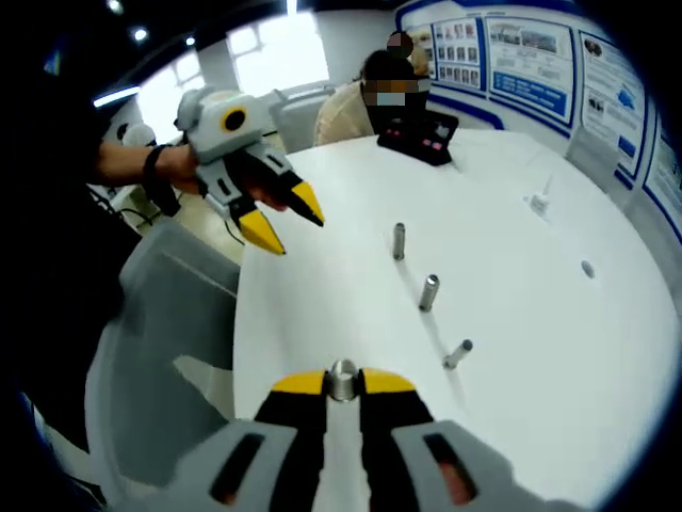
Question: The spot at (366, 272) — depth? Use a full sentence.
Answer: Seen from the camera, the spot at (366, 272) lies at a depth of 30.3 cm.

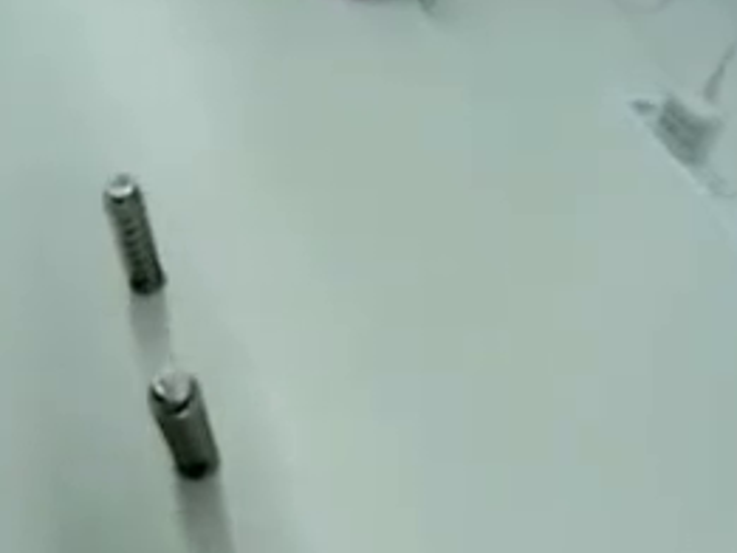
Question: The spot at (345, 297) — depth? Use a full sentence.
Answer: Seen from the camera, the spot at (345, 297) lies at a depth of 25.0 cm.

